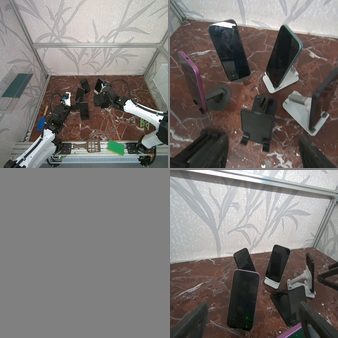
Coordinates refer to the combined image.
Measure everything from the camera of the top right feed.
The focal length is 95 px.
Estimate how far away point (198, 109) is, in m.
0.30
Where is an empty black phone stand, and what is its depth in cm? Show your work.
Position in the image: (257, 125)
Edge pixels: (241, 120), (273, 124)
Size in the image = sqrt((273 - 241)**2 + (124 - 120)**2) = 32 px
True size ~ 6.9 cm
Distance = focal length * true size / size in the image = 95 * 6.9 / 32 = 20.5 cm
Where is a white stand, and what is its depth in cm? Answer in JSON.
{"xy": [300, 108], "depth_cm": 27.2}
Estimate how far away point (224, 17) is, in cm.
49.2
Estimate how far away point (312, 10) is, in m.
0.36
